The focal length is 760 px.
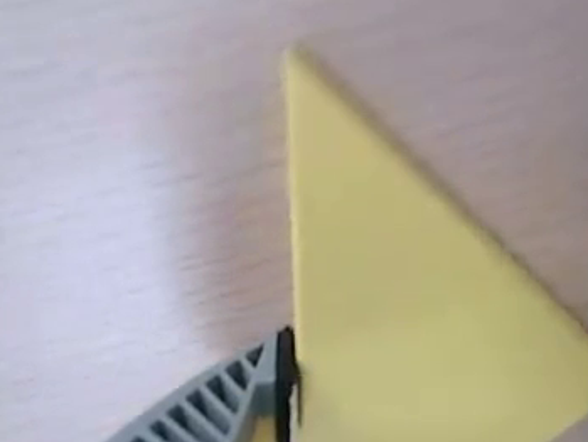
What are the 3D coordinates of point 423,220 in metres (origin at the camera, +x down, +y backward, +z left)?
(0.000, -0.111, -0.019)

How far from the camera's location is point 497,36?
9.9 centimetres

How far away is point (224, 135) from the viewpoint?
10.7 cm

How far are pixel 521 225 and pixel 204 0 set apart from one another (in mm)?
54

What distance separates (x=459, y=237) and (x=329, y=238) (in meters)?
0.019

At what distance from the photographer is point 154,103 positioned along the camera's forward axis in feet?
0.344

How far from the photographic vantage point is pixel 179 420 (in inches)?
4.14

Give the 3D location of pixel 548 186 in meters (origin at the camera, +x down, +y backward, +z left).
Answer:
(-0.005, -0.108, -0.036)

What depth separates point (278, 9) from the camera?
0.323ft

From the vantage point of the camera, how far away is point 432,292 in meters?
0.115

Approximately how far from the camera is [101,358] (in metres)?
0.123

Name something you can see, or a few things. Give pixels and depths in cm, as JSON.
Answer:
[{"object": "triangle", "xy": [418, 338], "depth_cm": 11.8}]

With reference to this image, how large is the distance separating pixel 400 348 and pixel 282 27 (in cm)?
5.2

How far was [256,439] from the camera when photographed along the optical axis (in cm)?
11.0

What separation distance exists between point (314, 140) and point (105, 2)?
0.107 feet
